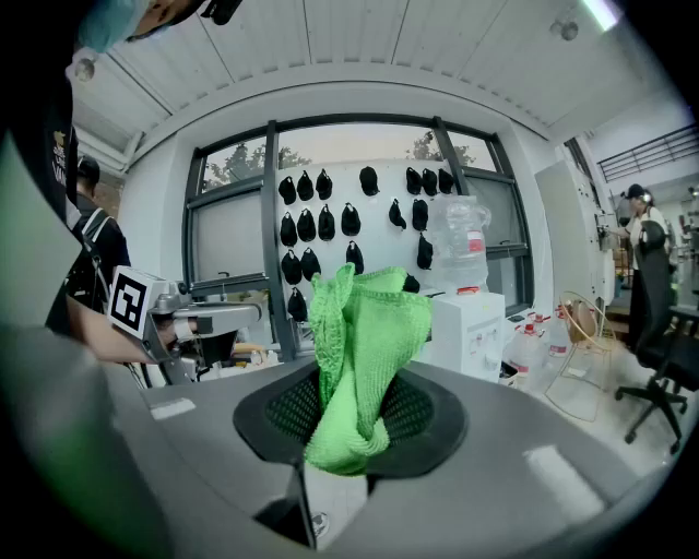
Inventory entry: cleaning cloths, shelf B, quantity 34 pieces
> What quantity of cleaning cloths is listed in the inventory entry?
34 pieces
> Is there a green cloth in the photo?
Yes, a green cloth is visible in the center.
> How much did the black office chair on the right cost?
The photo can't show what the chair cost, so I can't tell.
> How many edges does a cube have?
12 edges
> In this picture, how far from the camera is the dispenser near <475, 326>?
63 centimetres
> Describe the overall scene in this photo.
A wide-angle view shows a bright indoor room with a bunched textured cloth held up close in front of the camera. Behind it, many black caps hang on a white board in front of large windows, next to a water dispenser. People are visible at the left and right sides, and there is a black office chair on the right.
